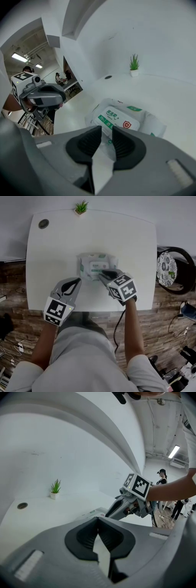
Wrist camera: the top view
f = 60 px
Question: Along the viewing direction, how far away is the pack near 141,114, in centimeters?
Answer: 10.9 cm

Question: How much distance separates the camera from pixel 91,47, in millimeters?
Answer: 512 mm

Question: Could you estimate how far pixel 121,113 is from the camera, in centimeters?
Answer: 13.3 cm

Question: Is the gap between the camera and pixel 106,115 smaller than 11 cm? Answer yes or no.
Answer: No

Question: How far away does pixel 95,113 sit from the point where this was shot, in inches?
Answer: 6.6 in

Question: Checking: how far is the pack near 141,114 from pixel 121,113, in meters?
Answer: 0.050 m

